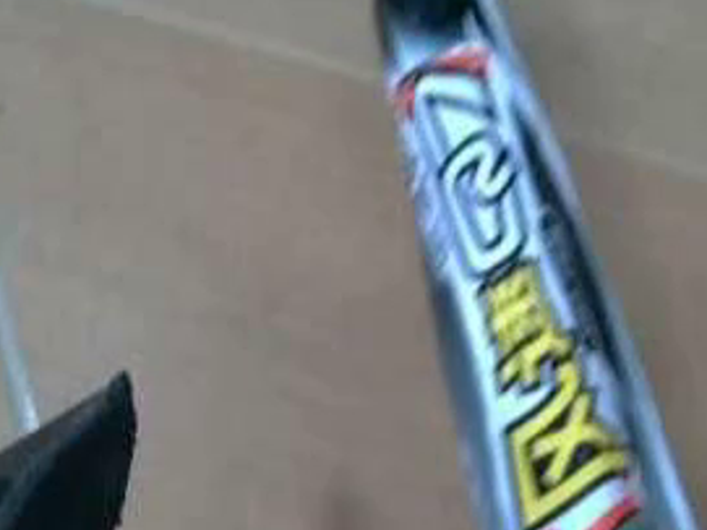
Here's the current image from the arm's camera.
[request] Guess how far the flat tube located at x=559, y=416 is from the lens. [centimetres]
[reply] 15.8 cm.
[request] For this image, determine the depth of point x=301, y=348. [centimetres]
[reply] 20.4 cm.
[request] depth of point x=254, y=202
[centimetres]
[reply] 22.4 cm.
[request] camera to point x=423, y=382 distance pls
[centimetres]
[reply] 19.6 cm.
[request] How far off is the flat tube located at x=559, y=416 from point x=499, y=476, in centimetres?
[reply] 1.5 cm.
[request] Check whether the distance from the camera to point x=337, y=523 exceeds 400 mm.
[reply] No.
